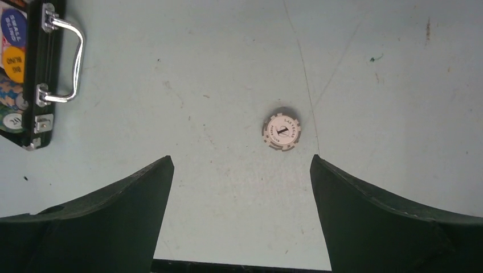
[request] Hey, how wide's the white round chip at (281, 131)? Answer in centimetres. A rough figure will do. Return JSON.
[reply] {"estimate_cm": 4}
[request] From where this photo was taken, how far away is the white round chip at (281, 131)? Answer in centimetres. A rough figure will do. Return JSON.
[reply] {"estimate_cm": 27}
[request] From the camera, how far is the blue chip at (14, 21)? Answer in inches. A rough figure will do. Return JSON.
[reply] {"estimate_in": 13}
